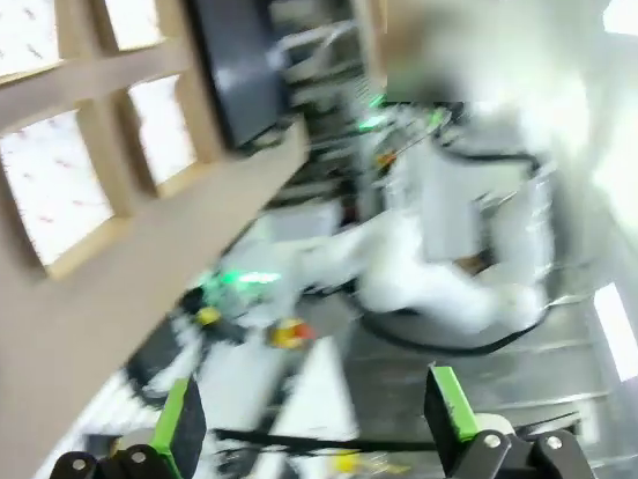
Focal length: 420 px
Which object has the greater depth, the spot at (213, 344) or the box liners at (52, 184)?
the spot at (213, 344)
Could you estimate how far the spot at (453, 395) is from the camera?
about 11.1cm
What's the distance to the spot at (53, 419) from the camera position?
about 32.6cm
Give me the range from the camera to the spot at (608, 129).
about 307.6cm
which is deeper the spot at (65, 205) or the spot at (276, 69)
the spot at (276, 69)
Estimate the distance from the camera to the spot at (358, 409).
about 369.0cm
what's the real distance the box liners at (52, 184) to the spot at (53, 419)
about 23.2cm
